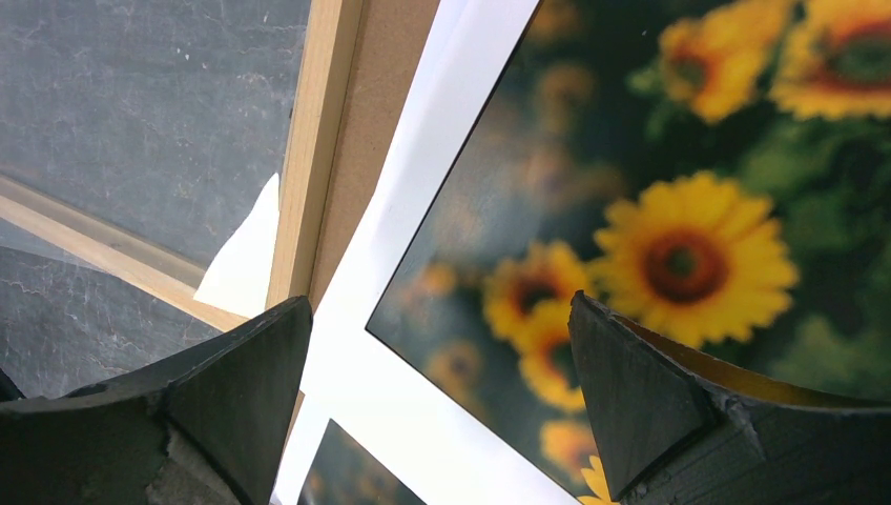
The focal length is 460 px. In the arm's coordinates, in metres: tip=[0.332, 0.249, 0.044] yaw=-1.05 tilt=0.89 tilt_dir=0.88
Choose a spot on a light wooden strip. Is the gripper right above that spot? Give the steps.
Light wooden strip: pixel (138, 262)
Going straight down, the gripper lands at: (471, 290)
Offset right in the picture ≈ -0.189 m
Offset up in the picture ≈ 0.006 m
Picture right, in the arm's axes = (cos(yaw), sin(yaw)) = (cos(-1.05), sin(-1.05)) = (0.498, -0.867)
Picture up, in the arm's axes = (-sin(yaw), cos(yaw)) = (0.867, 0.498)
Move = offset right × picture right + offset up × picture up = -0.189 × (0.498, -0.867) + 0.006 × (0.867, 0.498) = (-0.089, 0.167) m
Goal = tip + move = (0.332, 0.249) + (-0.089, 0.167) = (0.243, 0.416) m
Length of the move = √((-0.089)² + 0.167²) = 0.189 m
Lined up (within 0.02 m)? 0.189 ≥ 0.02, so no
